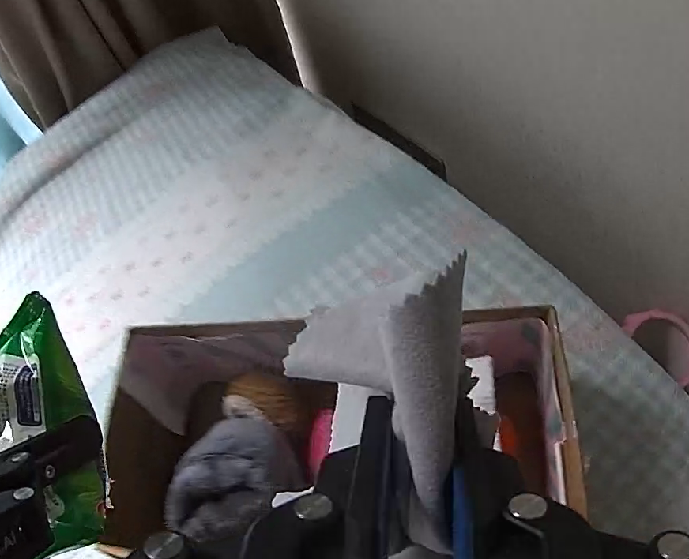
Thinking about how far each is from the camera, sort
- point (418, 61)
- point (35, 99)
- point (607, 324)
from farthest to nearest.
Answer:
point (35, 99) → point (418, 61) → point (607, 324)

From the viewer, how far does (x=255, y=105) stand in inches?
24.86

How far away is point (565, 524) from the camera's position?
6.6 cm

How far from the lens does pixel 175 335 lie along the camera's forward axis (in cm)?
34.5

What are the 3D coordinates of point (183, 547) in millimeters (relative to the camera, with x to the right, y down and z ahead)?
(-28, 43, 67)

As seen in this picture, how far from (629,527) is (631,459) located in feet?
0.183

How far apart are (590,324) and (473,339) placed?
0.478ft

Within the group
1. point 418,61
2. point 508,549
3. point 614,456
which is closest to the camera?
point 508,549

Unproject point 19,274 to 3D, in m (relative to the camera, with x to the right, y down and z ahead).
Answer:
(-0.468, -0.009, 0.576)

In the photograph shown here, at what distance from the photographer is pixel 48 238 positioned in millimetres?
595

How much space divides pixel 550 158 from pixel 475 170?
0.153 meters

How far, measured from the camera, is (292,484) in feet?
1.010

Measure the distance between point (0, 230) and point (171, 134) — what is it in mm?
332

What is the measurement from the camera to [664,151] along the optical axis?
35.7 cm

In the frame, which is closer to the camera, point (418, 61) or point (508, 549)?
point (508, 549)

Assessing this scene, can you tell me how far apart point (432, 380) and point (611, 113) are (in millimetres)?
419

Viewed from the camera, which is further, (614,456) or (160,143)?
(160,143)

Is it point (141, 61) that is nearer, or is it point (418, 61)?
point (418, 61)

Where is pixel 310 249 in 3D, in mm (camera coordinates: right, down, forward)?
(-33, -30, 478)

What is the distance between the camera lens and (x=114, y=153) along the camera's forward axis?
2.123ft

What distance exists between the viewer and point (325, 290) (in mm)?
447

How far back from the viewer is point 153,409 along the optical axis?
356 mm

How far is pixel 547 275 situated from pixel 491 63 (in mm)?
259
